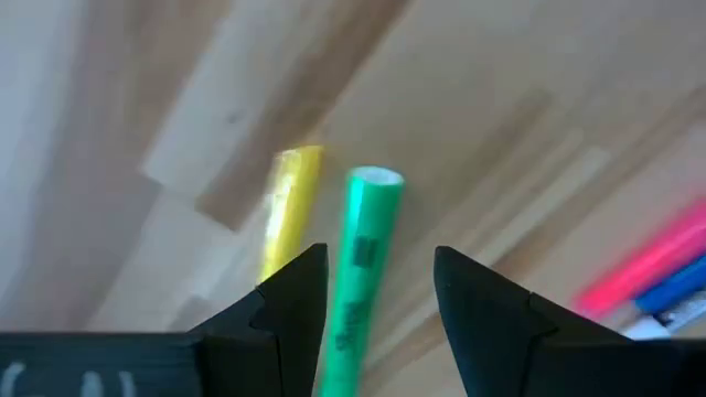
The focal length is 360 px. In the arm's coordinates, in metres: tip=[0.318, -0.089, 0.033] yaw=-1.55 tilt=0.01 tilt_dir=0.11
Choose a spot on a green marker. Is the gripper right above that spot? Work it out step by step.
Green marker: at (376, 183)
Where the gripper would land: (384, 238)
Offset right in the image: about -0.004 m
Offset up in the image: about 0.021 m
Image right, in the arm's axes = (cos(yaw), sin(yaw)) = (cos(-1.55), sin(-1.55)) = (0.021, -1.000)
Image up, in the arm's axes = (-sin(yaw), cos(yaw)) = (1.000, 0.021)
Move = offset right * image right + offset up * image up = -0.004 * (0.021, -1.000) + 0.021 * (1.000, 0.021) = (0.021, 0.004) m
Goal = tip + move = (0.318, -0.089) + (0.021, 0.004) = (0.339, -0.085) m
Distance to move = sqrt(0.021^2 + 0.004^2) = 0.021 m
Lined up (within 0.02 m)? 0.021 >= 0.02, so no
